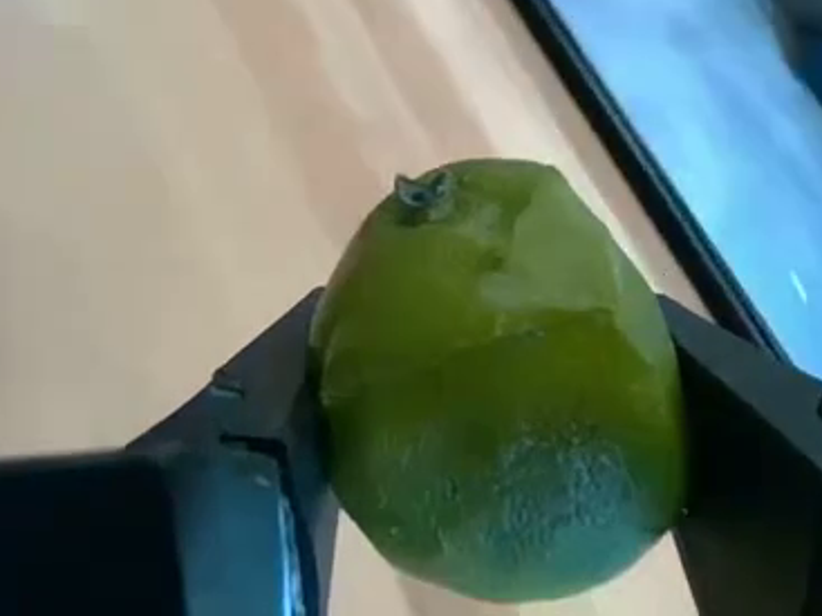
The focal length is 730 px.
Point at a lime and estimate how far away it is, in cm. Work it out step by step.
Position in the image: (500, 390)
Endpoints: (322, 404), (673, 357)
Apparent span = √((673 - 322)² + (404 - 357)²) = 354 px
Physical span ≈ 3.7 cm
Depth = focal length · physical span / apparent span = 730 · 3.7 / 354 = 7.6 cm
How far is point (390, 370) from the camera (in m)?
0.075
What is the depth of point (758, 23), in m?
2.871
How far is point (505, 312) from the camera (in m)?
0.073
